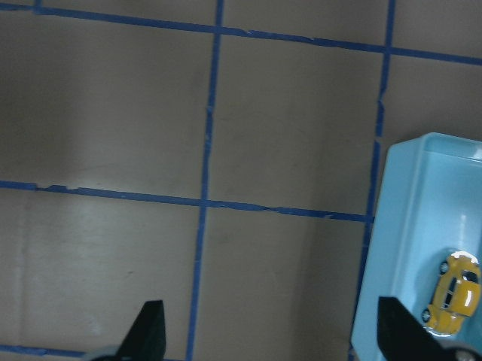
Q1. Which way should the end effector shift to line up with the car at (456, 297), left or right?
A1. That's right.

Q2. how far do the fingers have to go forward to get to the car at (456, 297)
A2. 29.9 cm from the fingertips.

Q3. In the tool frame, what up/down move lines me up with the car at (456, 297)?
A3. The gripper should go 13.4 cm down.

